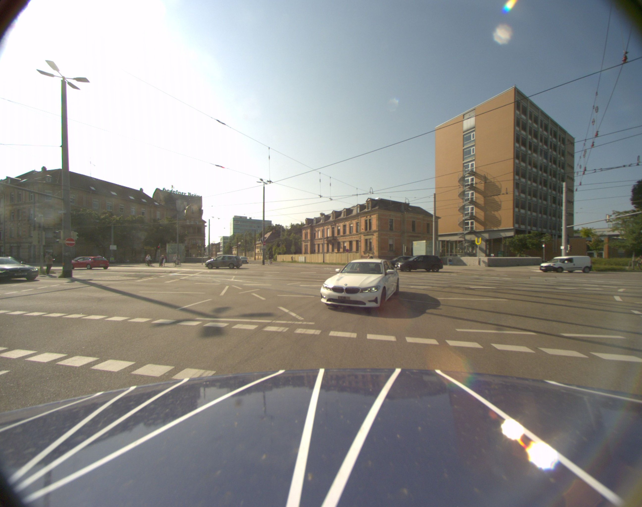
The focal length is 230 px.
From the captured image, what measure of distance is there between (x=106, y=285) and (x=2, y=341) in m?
9.37

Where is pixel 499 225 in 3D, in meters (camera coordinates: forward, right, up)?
(50.87, 40.02, 6.92)

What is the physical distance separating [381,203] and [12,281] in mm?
48165

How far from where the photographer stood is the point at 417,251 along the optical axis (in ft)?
133

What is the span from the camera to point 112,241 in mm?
48850

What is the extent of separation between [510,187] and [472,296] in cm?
5500

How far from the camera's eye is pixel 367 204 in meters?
48.1

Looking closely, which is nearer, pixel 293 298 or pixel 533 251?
pixel 293 298

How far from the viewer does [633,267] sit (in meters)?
28.0

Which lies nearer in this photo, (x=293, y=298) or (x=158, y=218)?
(x=293, y=298)

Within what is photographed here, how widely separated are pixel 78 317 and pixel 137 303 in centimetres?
182

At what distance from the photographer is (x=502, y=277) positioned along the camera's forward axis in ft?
58.5

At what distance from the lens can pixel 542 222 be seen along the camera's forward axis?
5786cm

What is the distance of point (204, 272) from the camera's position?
22129mm

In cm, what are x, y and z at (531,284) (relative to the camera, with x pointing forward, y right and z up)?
(1364, 1269, -171)

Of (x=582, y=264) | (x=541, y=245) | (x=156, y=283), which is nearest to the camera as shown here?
(x=156, y=283)

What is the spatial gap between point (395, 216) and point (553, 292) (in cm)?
3844

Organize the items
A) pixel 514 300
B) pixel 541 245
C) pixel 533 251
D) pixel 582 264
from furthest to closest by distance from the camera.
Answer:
pixel 533 251
pixel 541 245
pixel 582 264
pixel 514 300

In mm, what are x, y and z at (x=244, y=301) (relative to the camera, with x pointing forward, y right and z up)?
(8248, -2831, -1668)

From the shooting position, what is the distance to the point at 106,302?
8252 mm

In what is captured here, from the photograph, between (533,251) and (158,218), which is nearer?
(533,251)

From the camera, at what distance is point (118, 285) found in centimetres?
1241

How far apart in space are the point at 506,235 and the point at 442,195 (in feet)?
62.1
